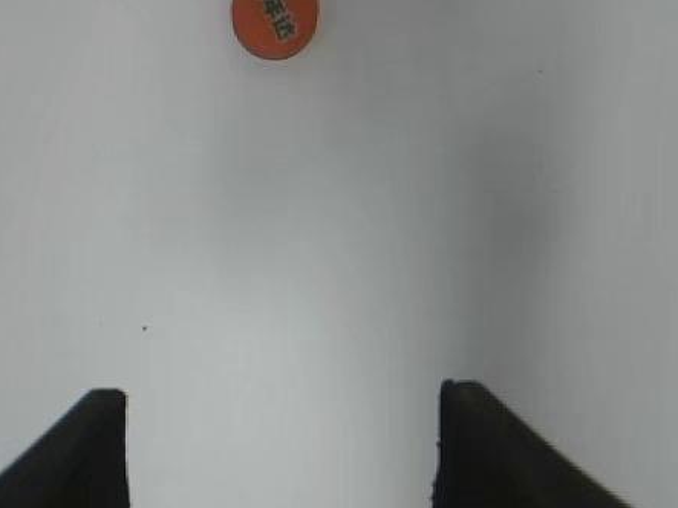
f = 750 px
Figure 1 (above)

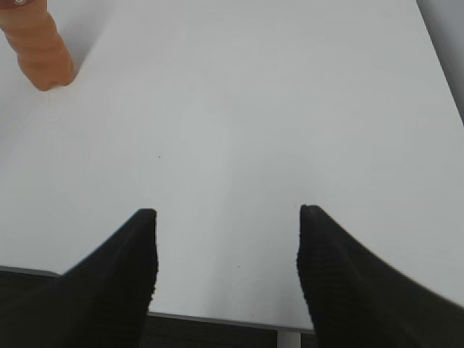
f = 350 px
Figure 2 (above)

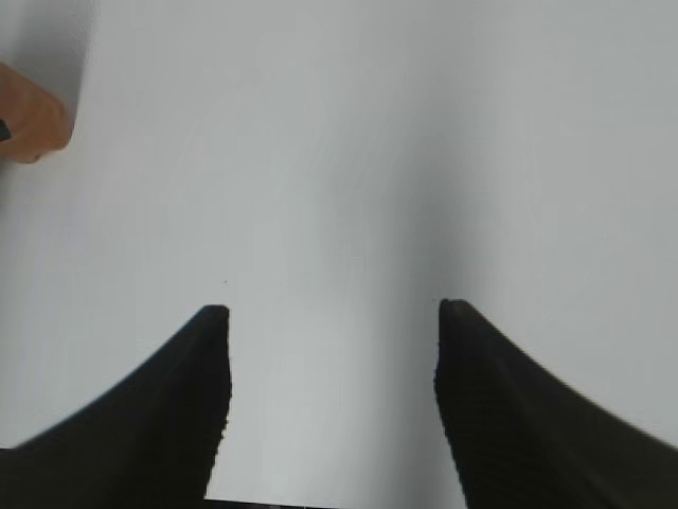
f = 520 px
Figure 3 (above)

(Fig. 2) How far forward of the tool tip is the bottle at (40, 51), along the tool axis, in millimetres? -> approx. 336 millimetres
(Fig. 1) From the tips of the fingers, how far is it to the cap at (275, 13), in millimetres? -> approx. 169 millimetres
